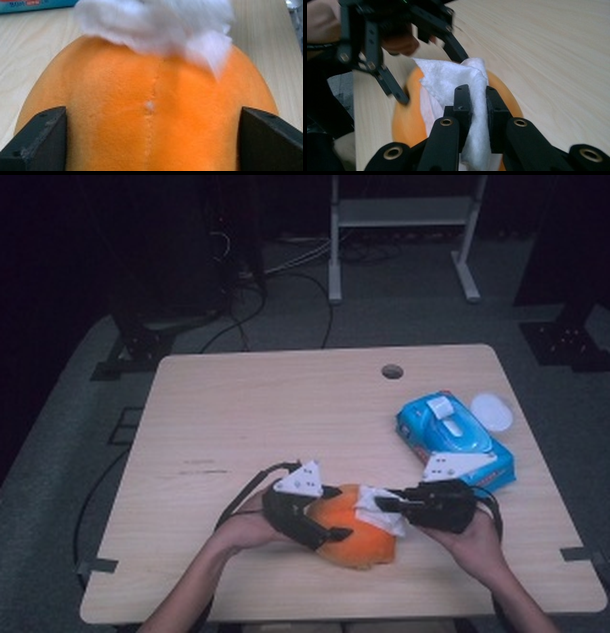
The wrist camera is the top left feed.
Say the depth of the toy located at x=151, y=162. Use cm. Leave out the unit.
7.7
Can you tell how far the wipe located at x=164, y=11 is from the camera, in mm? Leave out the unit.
97
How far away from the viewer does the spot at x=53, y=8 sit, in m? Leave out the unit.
0.270
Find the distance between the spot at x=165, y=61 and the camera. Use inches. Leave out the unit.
3.5
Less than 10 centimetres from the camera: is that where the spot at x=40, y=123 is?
yes
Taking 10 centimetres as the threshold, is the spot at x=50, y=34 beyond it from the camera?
yes
